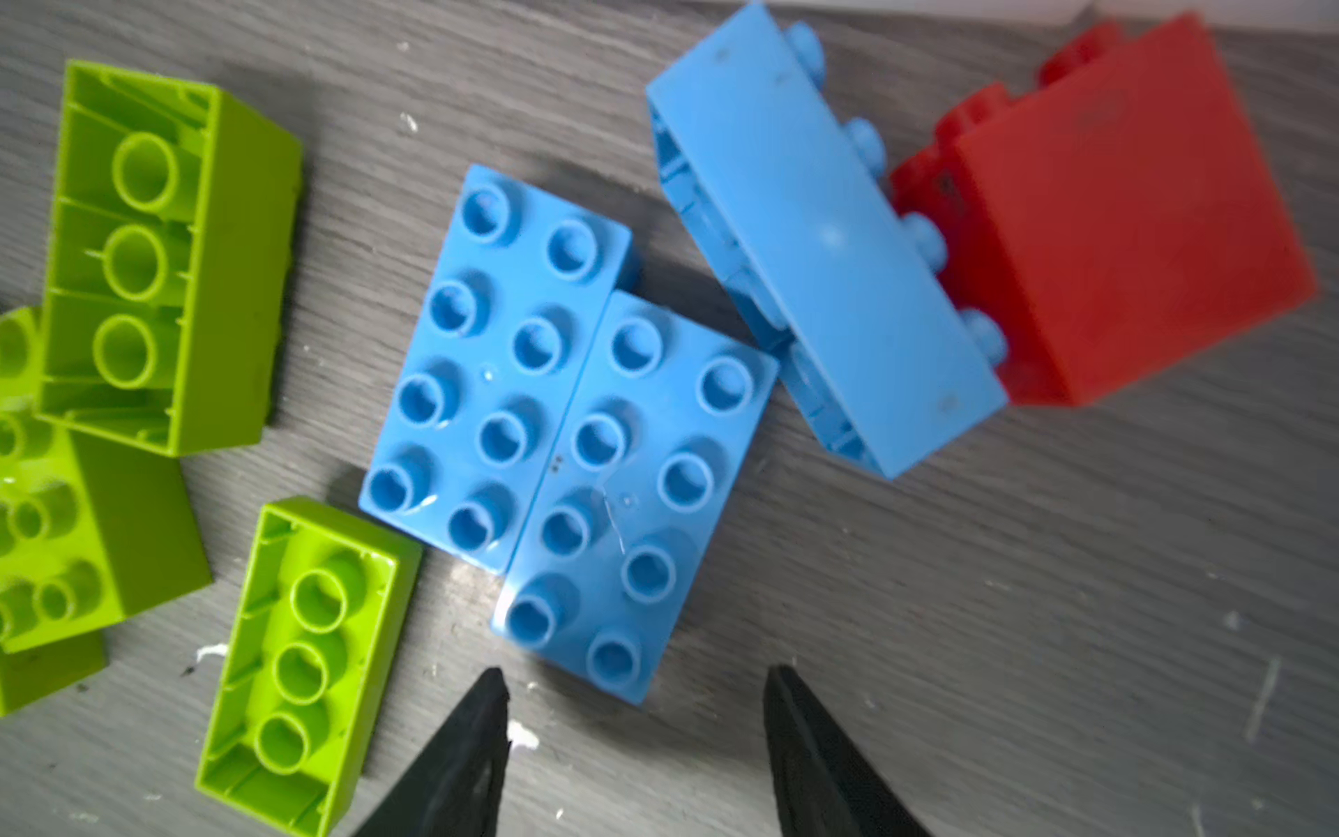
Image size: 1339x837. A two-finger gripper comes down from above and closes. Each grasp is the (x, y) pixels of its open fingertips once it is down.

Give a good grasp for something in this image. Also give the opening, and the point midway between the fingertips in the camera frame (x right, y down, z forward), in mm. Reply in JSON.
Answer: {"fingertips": [[393, 347], [771, 520]], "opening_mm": 86, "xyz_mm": [-13, 2, 97]}

